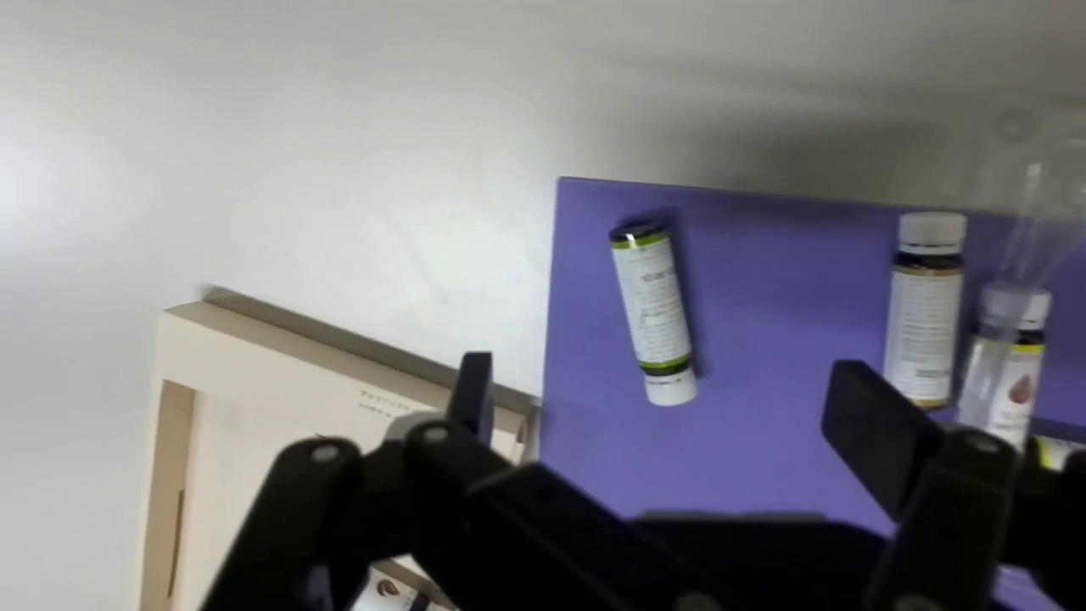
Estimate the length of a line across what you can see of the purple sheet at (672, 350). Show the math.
Real span: about 15.0 cm
Edge pixels: (546, 343), (880, 364)
Span in pixels = sqrt((880 - 546)^2 + (364 - 343)^2) = 335 px
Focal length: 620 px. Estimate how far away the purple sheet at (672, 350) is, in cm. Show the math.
Depth = focal length * real span / span in pixels = 620 * 15.0 / 335 = 27.8 cm
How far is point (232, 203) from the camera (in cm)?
31.1
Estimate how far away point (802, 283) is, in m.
0.272
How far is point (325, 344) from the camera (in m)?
0.322
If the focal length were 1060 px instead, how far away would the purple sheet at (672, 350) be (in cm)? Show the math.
Depth = focal length * real span / span in pixels = 1060 * 15.0 / 335 = 47.5 cm
